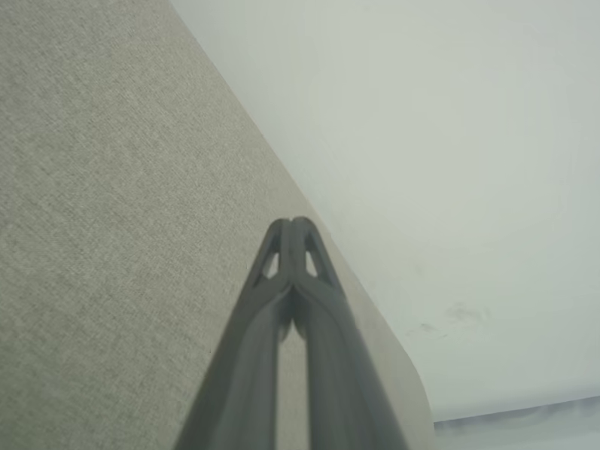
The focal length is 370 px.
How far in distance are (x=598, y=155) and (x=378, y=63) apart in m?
0.427

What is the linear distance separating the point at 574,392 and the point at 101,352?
131.3cm

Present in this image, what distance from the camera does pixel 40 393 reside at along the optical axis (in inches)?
5.82

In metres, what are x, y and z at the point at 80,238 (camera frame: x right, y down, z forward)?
(-0.107, 0.006, 0.181)

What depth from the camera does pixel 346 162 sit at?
0.669 metres

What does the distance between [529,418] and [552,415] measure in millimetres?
64

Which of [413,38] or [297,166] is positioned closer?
[413,38]

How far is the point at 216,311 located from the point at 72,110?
0.480 ft

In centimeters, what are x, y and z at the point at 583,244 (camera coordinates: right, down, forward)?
(57.8, 3.9, 74.3)

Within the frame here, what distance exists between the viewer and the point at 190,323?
22.4cm

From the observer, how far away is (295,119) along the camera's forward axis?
624mm

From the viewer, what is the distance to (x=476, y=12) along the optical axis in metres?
0.504

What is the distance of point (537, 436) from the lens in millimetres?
1073

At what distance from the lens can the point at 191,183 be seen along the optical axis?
26.9 centimetres

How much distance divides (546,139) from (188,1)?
62.0 centimetres

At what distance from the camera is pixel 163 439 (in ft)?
0.614

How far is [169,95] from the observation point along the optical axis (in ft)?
0.943

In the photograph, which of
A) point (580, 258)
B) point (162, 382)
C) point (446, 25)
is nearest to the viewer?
point (162, 382)

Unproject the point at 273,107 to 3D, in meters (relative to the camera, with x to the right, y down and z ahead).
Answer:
(-0.045, -0.199, 0.615)

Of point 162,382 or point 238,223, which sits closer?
point 162,382

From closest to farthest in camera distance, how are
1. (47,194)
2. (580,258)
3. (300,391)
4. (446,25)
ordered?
1. (47,194)
2. (300,391)
3. (446,25)
4. (580,258)

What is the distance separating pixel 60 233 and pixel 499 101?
629 millimetres

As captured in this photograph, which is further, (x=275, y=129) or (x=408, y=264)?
(x=408, y=264)
